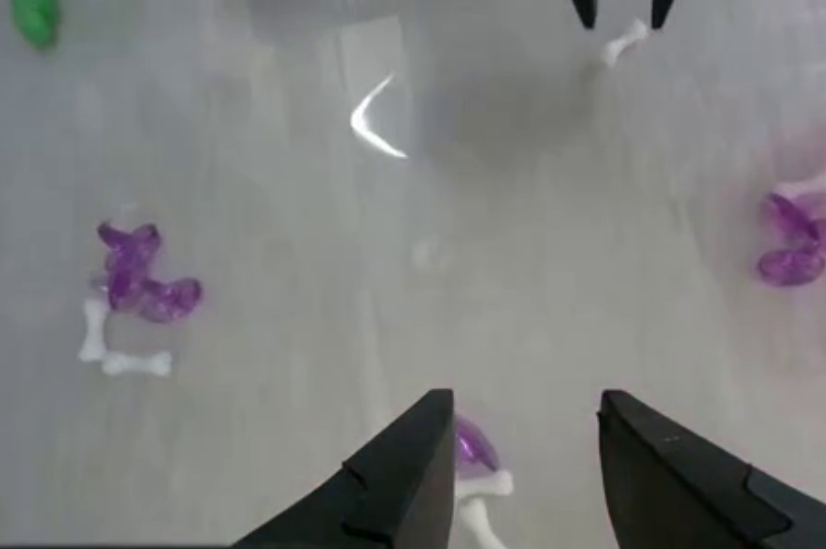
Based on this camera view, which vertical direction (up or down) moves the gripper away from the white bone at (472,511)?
up
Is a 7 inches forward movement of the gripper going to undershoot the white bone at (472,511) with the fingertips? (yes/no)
no
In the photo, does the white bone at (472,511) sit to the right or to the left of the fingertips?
left
